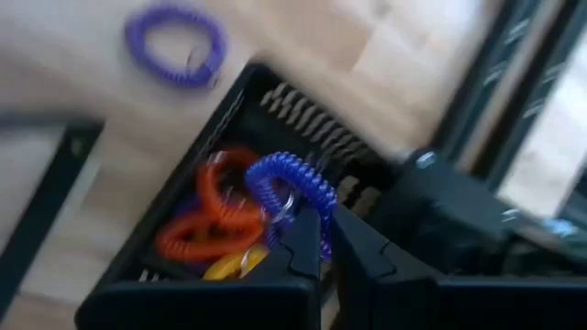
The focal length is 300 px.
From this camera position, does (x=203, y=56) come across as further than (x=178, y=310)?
Yes

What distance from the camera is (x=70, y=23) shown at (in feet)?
0.532

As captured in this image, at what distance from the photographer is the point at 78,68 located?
0.546 feet

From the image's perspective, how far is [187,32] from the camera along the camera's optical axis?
180mm

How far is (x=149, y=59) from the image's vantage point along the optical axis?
173mm

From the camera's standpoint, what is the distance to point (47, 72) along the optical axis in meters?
0.163

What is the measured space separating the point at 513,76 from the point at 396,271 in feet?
0.907

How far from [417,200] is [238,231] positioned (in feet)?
0.419

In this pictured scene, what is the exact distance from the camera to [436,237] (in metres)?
0.194

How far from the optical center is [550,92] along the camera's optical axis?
10.29 inches

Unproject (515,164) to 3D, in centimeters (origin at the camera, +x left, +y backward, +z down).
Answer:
(-20.0, -27.4, 0.0)

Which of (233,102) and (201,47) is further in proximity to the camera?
(201,47)

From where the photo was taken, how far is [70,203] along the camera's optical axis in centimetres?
17.6

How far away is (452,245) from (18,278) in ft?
0.861

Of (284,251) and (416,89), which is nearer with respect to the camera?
(284,251)

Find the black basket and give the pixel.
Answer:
(183, 174)

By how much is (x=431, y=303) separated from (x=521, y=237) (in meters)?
0.157

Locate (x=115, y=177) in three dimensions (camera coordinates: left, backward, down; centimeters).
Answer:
(11.3, -18.1, 0.8)
